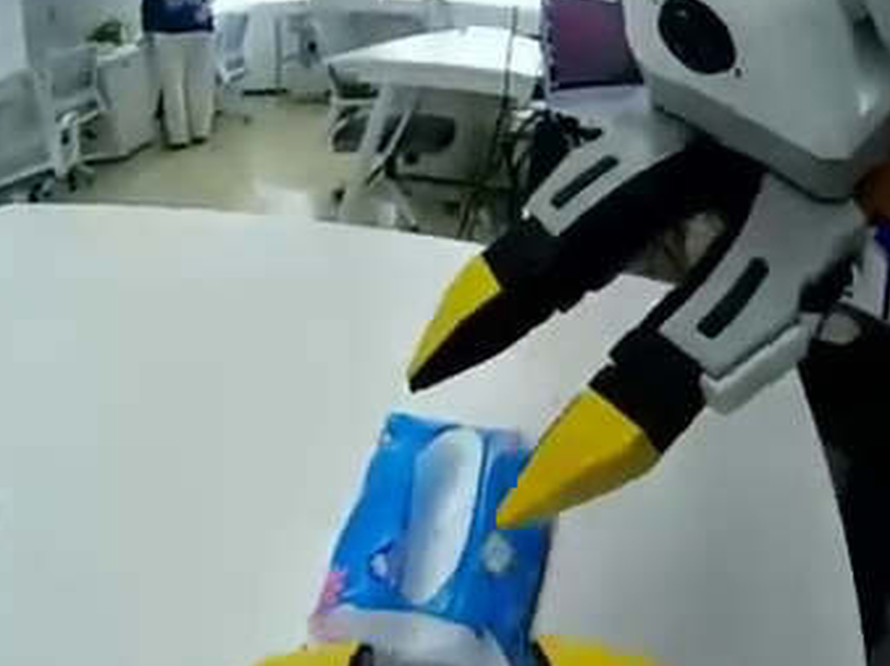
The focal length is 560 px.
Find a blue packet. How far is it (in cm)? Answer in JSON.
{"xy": [429, 586], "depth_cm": 22.8}
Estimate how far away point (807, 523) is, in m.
0.321
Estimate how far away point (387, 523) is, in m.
0.248
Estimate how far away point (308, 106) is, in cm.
398.2
